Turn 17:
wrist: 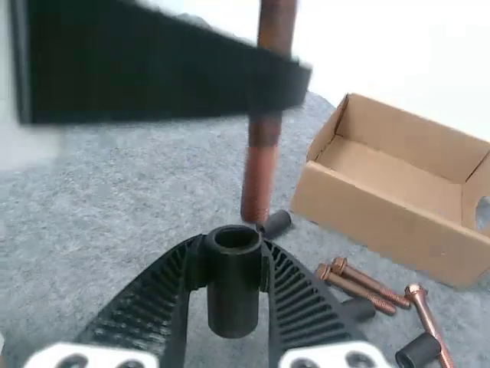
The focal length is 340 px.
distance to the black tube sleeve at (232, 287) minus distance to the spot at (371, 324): -17 cm.
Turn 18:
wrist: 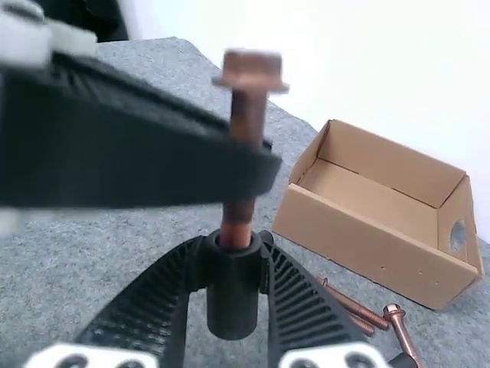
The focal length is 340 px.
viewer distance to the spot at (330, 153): 49 cm.
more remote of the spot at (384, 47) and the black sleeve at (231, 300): The spot at (384, 47).
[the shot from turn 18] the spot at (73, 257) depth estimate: 30 cm.
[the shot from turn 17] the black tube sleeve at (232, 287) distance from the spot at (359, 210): 24 cm.
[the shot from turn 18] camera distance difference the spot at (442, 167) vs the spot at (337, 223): 10 cm.
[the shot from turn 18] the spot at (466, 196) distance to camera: 41 cm.
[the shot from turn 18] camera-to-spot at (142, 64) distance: 59 cm.
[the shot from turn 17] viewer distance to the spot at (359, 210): 33 cm.
